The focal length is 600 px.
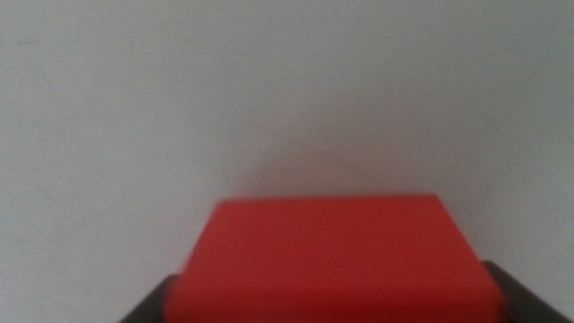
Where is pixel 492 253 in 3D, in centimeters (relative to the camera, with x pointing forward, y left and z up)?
(14.5, -5.1, -2.3)

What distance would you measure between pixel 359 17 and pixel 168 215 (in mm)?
66

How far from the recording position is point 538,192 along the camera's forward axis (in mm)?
141

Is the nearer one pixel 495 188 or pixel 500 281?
pixel 500 281

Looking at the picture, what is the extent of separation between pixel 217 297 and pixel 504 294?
1.89 inches

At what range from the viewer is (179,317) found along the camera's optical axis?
0.10 meters

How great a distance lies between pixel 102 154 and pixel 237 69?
3.9 centimetres

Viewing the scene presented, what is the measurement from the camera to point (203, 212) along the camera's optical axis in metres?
0.15

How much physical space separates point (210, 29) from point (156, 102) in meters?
0.02

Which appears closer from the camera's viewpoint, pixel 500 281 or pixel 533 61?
pixel 500 281

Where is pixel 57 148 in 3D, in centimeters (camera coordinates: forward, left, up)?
(14.7, 5.5, 0.3)

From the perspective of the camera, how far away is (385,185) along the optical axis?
0.470 ft

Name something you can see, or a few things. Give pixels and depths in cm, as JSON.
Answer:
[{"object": "red cube", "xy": [335, 294], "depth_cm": 9.9}]

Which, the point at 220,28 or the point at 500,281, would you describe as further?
the point at 220,28

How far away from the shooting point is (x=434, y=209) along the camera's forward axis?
13.7 cm

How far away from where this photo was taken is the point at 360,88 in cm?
13.9

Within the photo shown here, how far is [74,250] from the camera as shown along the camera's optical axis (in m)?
0.15

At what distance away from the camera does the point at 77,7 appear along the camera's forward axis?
5.52 inches
